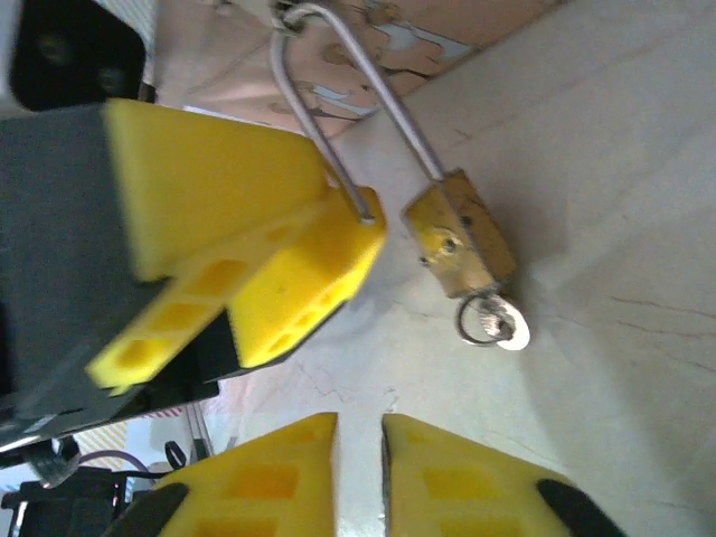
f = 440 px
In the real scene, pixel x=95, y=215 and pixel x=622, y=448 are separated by 10 centimeters, point to point.
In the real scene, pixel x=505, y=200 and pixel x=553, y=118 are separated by 2 centimeters, point to point.
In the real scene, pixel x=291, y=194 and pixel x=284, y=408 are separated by 19 centimeters, point to point.
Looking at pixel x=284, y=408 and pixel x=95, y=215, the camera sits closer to pixel x=95, y=215.
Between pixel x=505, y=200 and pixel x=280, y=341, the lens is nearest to pixel x=505, y=200.
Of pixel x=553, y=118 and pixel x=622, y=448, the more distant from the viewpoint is pixel x=553, y=118.
